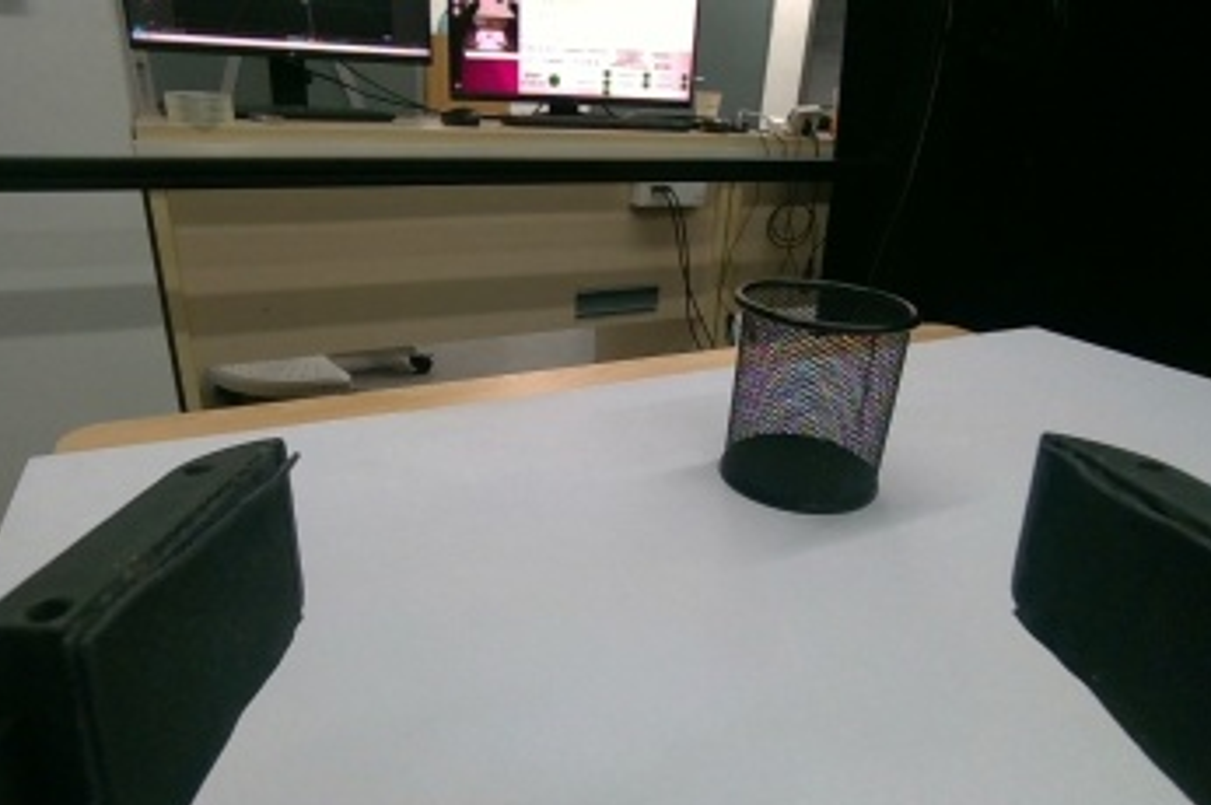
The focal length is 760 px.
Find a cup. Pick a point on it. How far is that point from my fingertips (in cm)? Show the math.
Where the fingertips would meet: at (639, 470), depth ~ 11.4 cm
Cup: at (817, 397), depth ~ 35.6 cm
Ahead = object depth - fingertip depth = 35.6 - 11.4 = 24.2 cm
Right of the fingertips ~ 10.4 cm
Down from the fingertips ~ -1.8 cm
Distance = sqrt(ahead**2 + right**2 + down**2) = sqrt(24.2**2 + 10.4**2 + (-1.8)**2) = 26.4 cm
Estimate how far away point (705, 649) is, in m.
0.281
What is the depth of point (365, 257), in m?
1.453
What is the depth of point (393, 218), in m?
1.441
